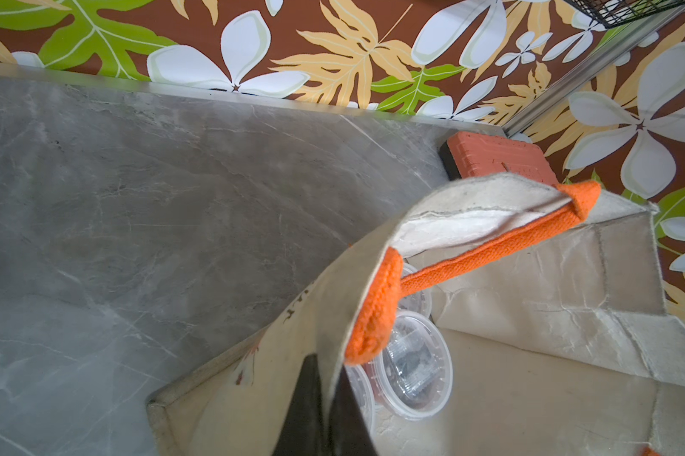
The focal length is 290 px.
How far ahead of the fingertips is the canvas bag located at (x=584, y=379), measured along the gripper's pointing direction? 9.2 cm
Lateral offset, tool tip to the canvas bag? right: 22.1 cm
